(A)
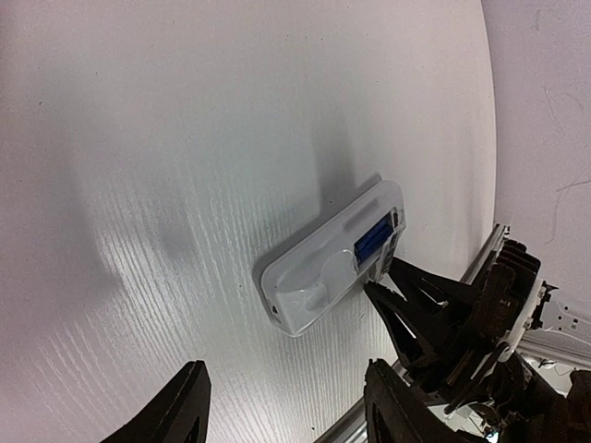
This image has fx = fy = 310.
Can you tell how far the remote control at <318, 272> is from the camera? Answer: about 0.170m
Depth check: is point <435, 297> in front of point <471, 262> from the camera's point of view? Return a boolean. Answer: true
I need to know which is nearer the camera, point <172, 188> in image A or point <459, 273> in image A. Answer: point <172, 188> in image A
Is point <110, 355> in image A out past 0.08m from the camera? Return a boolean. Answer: true
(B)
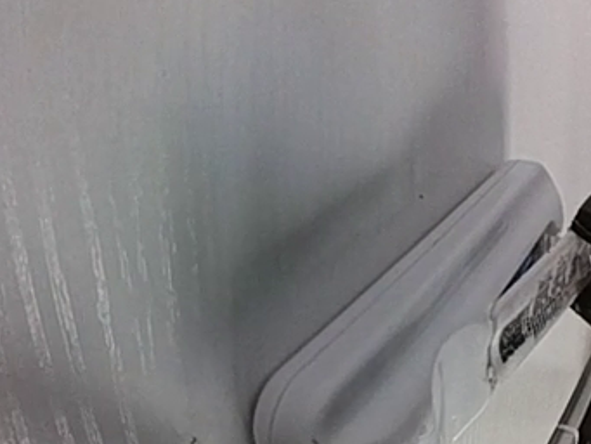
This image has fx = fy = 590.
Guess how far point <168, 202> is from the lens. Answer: about 0.076m
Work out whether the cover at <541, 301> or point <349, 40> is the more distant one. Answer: the cover at <541, 301>
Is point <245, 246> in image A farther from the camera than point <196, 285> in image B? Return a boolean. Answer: true
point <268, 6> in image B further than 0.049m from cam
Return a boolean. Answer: true
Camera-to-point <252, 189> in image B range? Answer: about 0.089m
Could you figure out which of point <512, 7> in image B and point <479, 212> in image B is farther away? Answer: point <512, 7> in image B
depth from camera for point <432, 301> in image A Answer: about 0.230m
